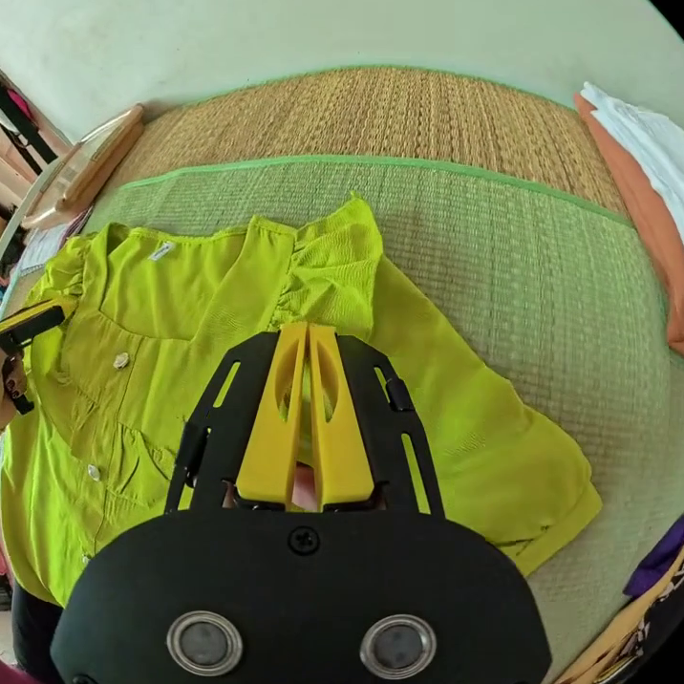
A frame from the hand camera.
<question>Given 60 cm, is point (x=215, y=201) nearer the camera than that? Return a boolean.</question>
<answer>true</answer>
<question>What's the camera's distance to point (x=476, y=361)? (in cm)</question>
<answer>16.8 cm</answer>
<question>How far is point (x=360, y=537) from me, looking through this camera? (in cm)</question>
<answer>4.7 cm</answer>
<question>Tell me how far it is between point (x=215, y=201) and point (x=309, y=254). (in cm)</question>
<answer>17.1 cm</answer>
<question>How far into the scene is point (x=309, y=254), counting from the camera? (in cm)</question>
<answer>18.5 cm</answer>
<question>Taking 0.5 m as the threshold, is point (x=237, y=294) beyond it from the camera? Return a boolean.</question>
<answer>false</answer>
